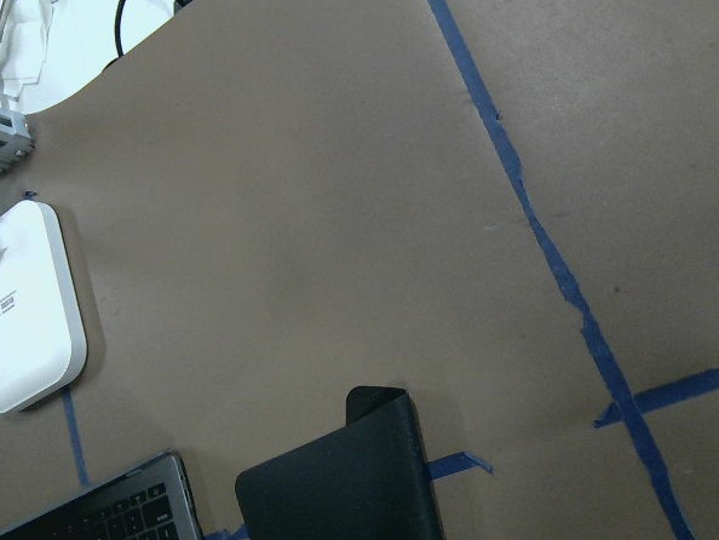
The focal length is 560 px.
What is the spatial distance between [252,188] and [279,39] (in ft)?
0.373

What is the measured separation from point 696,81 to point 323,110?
224mm

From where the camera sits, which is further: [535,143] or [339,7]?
[339,7]

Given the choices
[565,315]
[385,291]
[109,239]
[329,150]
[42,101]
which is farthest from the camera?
[42,101]

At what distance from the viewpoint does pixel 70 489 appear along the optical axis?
0.452 m

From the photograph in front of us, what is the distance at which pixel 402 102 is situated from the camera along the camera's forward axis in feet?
1.201

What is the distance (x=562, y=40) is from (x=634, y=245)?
0.417 feet

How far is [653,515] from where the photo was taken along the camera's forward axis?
0.282 metres

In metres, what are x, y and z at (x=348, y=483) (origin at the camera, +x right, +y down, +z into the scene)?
(-0.007, 0.130, 0.344)

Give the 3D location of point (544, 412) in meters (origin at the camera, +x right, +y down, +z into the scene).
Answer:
(0.101, 0.078, 0.308)

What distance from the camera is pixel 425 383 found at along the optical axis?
1.109 ft

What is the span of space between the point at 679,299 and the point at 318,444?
0.735ft

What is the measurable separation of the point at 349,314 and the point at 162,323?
160 mm

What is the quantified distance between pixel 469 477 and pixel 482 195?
16.4cm

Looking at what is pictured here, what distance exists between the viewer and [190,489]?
0.401 meters

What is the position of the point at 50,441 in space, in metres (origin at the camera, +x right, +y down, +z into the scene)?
(-0.260, 0.144, 0.468)

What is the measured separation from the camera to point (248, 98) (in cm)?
42.1

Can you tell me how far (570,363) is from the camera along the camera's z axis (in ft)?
1.002

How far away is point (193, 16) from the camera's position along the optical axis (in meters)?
0.455

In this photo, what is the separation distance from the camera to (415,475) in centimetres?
32.0

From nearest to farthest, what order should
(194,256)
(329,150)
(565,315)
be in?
1. (565,315)
2. (329,150)
3. (194,256)

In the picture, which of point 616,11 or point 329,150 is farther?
point 329,150
